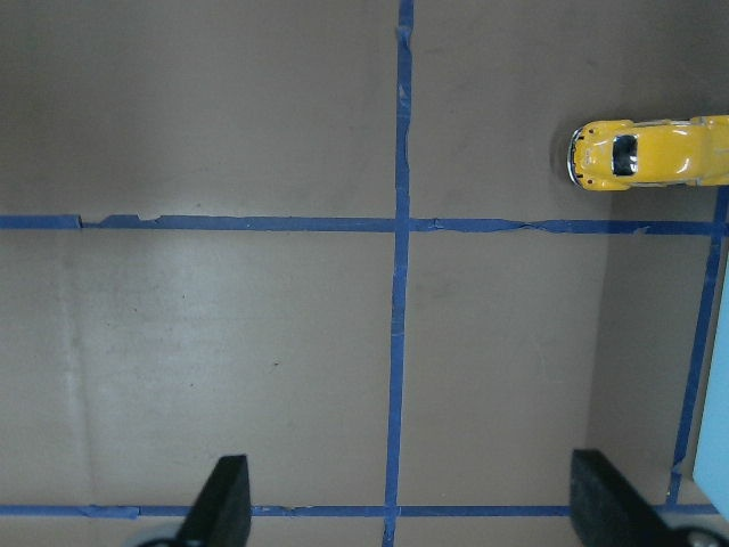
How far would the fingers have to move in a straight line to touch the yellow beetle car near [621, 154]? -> 28.3 centimeters.
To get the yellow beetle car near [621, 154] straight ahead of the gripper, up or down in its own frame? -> Up.
